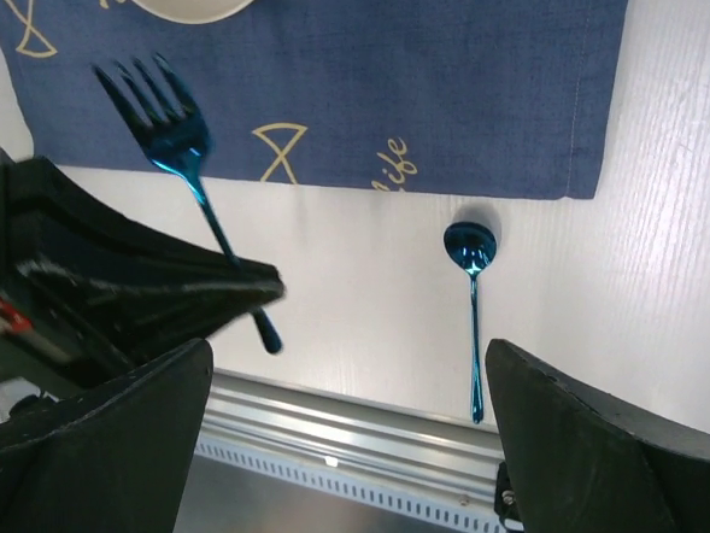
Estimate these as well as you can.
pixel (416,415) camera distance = 46.8 centimetres
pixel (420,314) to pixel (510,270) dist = 8.9 centimetres
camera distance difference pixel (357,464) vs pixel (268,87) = 15.4 centimetres
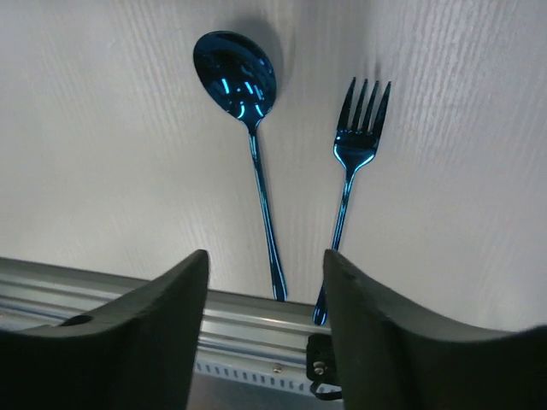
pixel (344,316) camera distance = 10.7 centimetres
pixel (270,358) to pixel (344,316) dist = 26.6 centimetres
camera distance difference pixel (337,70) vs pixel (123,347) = 10.2 centimetres
